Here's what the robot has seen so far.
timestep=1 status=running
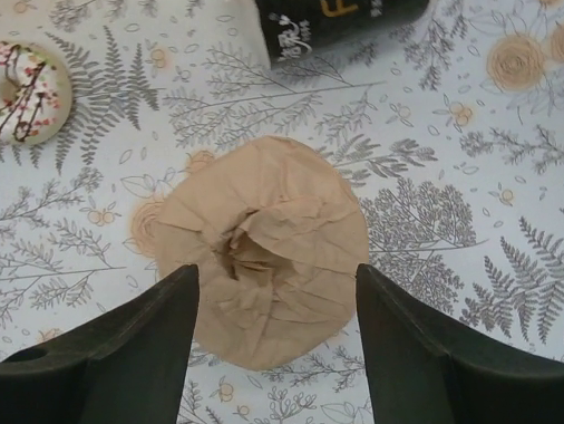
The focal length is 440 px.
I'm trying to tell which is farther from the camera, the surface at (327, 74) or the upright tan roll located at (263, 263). That's the surface at (327, 74).
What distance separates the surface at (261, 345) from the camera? 203 mm.
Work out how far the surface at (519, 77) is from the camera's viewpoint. It's 308 mm away.
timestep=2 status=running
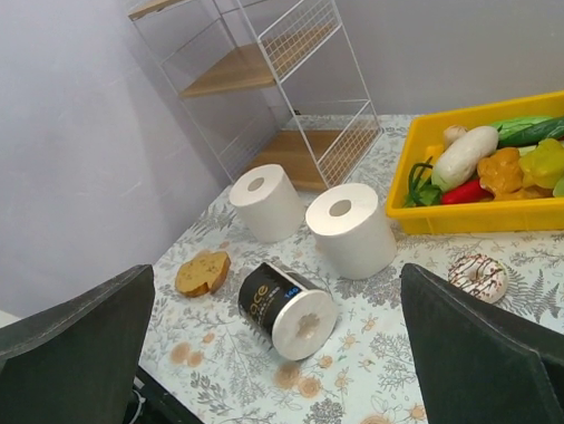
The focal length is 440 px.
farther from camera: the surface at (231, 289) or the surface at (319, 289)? The surface at (231, 289) is farther.
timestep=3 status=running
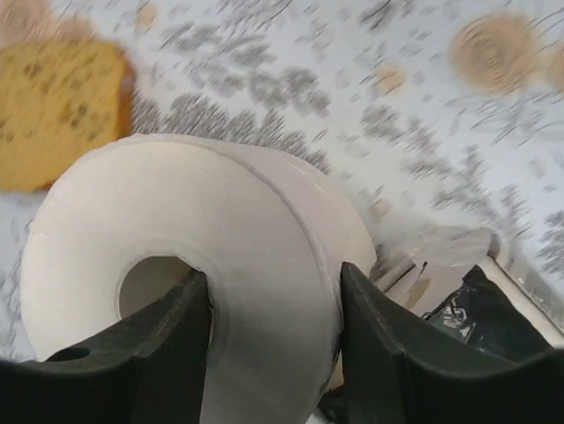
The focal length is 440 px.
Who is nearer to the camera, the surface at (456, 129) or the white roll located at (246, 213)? The white roll located at (246, 213) is in front.
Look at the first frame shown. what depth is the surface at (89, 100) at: About 314 mm.
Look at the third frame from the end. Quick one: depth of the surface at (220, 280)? Looks like 200 mm.
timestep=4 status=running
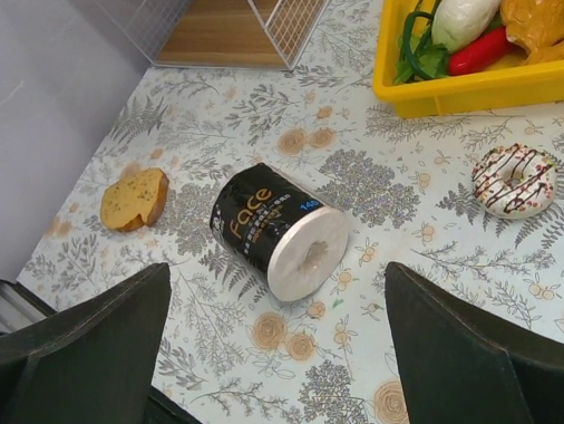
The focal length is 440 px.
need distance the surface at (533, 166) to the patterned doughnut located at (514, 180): I get 19 mm.
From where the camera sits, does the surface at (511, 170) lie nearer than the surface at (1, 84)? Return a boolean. true
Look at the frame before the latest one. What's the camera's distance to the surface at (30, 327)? I'd estimate 149 mm.
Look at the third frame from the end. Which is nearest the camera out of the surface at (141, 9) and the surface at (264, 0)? The surface at (141, 9) is nearer.
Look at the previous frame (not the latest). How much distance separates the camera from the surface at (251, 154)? 134 mm or so.
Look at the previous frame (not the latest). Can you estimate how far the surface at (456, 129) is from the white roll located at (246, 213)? Around 139 mm, point to point.
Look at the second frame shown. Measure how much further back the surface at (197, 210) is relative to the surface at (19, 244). It's 256 mm deeper.
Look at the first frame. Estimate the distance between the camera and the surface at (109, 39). It's about 313 mm away.
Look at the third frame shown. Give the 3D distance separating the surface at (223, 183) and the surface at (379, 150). 121 mm or so.
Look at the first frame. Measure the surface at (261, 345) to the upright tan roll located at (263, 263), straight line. Straight line: 38 mm.
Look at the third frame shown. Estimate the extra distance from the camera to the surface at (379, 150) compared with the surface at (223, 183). Something like 98 mm.
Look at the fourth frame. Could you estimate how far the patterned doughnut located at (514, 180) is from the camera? Estimated at 384 mm.
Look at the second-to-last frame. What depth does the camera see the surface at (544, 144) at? Approximately 210 mm.
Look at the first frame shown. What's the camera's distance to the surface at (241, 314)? About 200 mm.
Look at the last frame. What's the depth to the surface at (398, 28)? About 512 mm.
